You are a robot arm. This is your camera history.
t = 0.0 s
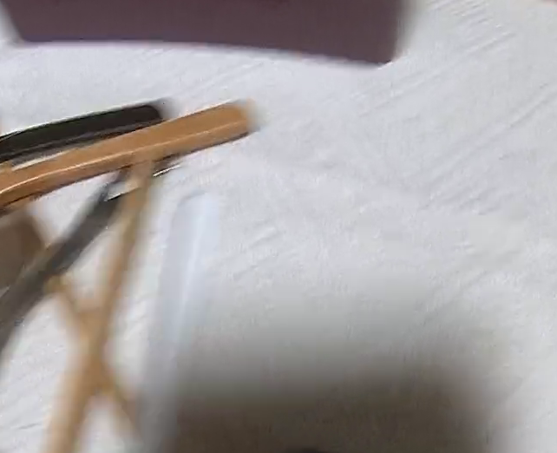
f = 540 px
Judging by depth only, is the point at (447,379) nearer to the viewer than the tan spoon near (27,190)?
Yes.
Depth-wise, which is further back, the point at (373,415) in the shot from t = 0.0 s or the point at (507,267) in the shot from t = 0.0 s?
point at (507,267) in the shot from t = 0.0 s
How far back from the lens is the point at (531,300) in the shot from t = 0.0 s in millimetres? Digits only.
144
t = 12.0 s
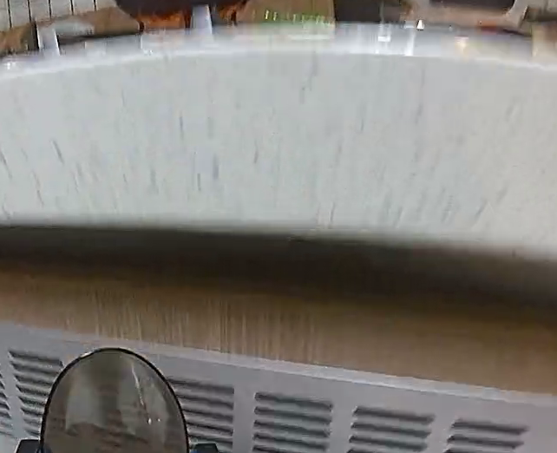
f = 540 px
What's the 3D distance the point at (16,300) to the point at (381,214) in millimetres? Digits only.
152
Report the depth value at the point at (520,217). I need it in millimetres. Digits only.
132
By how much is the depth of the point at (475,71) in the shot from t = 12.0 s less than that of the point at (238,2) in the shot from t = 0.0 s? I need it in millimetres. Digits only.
61
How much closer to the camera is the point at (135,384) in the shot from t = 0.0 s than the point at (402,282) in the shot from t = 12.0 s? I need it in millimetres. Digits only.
41
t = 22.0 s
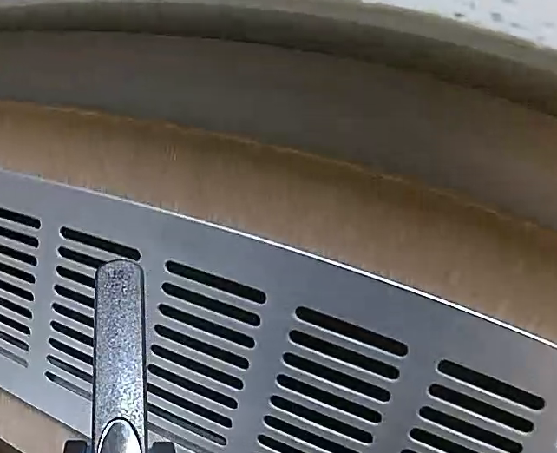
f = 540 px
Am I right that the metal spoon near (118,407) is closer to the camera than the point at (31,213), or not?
Yes.
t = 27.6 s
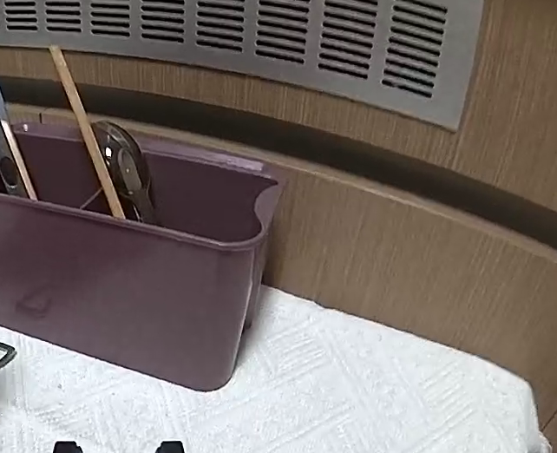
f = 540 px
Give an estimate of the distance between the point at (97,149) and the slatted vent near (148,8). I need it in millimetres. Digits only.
103
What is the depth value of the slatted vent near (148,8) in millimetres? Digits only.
309
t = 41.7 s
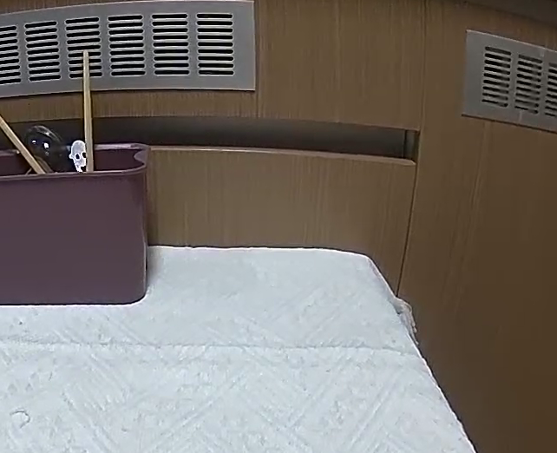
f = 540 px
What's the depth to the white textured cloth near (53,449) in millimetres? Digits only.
236
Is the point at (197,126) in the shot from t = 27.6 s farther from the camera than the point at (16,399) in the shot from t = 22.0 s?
Yes.
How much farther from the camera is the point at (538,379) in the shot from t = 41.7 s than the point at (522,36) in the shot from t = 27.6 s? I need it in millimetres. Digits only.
325
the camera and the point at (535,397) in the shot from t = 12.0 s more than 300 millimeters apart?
No.
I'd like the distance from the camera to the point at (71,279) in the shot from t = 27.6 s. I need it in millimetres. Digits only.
267
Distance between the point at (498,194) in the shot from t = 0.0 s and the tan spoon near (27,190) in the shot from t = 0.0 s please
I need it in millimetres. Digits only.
154
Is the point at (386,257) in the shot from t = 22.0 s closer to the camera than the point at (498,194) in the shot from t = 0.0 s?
Yes.
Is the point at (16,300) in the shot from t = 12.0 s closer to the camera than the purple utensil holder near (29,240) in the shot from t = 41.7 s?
Yes.
